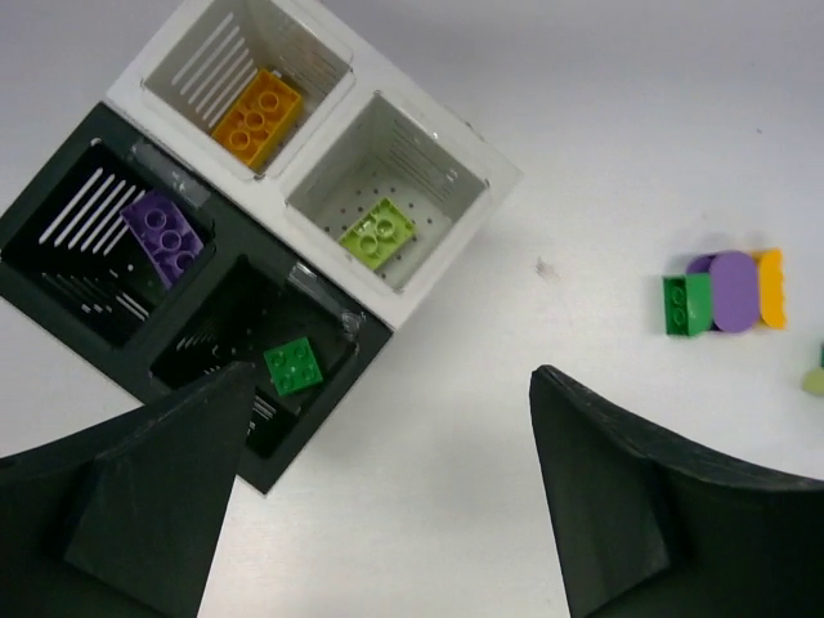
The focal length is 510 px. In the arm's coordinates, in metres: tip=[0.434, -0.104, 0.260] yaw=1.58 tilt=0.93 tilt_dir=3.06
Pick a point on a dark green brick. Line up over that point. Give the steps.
Dark green brick: at (295, 365)
Where the gripper would land: (371, 358)
Gap right in the image ≈ -0.048 m
Gap up in the image ≈ -0.008 m
Image right, in the arm's axes = (cos(yaw), sin(yaw)) = (cos(1.58), sin(1.58)) = (-0.009, 1.000)
Image up, in the arm's axes = (-sin(yaw), cos(yaw)) = (-1.000, -0.009)
Move = gap right * image right + gap up * image up = -0.048 * (-0.009, 1.000) + (-0.008) * (-1.000, -0.009) = (0.008, -0.048) m
Goal = tip + move = (0.434, -0.104) + (0.008, -0.048) = (0.442, -0.152) m
Distance to move = sqrt(0.008^2 + (-0.048)^2) = 0.049 m
Lined up before the move (within 0.02 m)? 0.049 >= 0.02, so no
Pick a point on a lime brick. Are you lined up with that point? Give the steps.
Lime brick: at (377, 234)
Where the gripper would land: (371, 358)
Gap right in the image ≈ 0.007 m
Gap up in the image ≈ 0.080 m
Image right, in the arm's axes = (cos(yaw), sin(yaw)) = (cos(1.58), sin(1.58)) = (-0.009, 1.000)
Image up, in the arm's axes = (-sin(yaw), cos(yaw)) = (-1.000, -0.009)
Move = gap right * image right + gap up * image up = 0.007 * (-0.009, 1.000) + 0.080 * (-1.000, -0.009) = (-0.080, 0.006) m
Goal = tip + move = (0.434, -0.104) + (-0.080, 0.006) = (0.354, -0.098) m
Distance to move = sqrt((-0.080)^2 + 0.006^2) = 0.080 m
Lined up (within 0.02 m)? 0.080 >= 0.02, so no
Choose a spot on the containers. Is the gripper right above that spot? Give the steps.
Containers: at (316, 122)
Where the gripper would land: (371, 358)
Gap right in the image ≈ -0.029 m
Gap up in the image ≈ 0.119 m
Image right, in the arm's axes = (cos(yaw), sin(yaw)) = (cos(1.58), sin(1.58)) = (-0.009, 1.000)
Image up, in the arm's axes = (-sin(yaw), cos(yaw)) = (-1.000, -0.009)
Move = gap right * image right + gap up * image up = -0.029 * (-0.009, 1.000) + 0.119 * (-1.000, -0.009) = (-0.119, -0.030) m
Goal = tip + move = (0.434, -0.104) + (-0.119, -0.030) = (0.315, -0.134) m
Distance to move = sqrt((-0.119)^2 + (-0.030)^2) = 0.123 m
Lined up (within 0.02 m)? 0.123 >= 0.02, so no
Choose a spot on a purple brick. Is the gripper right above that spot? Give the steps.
Purple brick: at (164, 236)
Where the gripper would land: (371, 358)
Gap right in the image ≈ -0.128 m
Gap up in the image ≈ 0.074 m
Image right, in the arm's axes = (cos(yaw), sin(yaw)) = (cos(1.58), sin(1.58)) = (-0.009, 1.000)
Image up, in the arm's axes = (-sin(yaw), cos(yaw)) = (-1.000, -0.009)
Move = gap right * image right + gap up * image up = -0.128 * (-0.009, 1.000) + 0.074 * (-1.000, -0.009) = (-0.073, -0.129) m
Goal = tip + move = (0.434, -0.104) + (-0.073, -0.129) = (0.361, -0.233) m
Distance to move = sqrt((-0.073)^2 + (-0.129)^2) = 0.148 m
Lined up (within 0.02 m)? 0.148 >= 0.02, so no
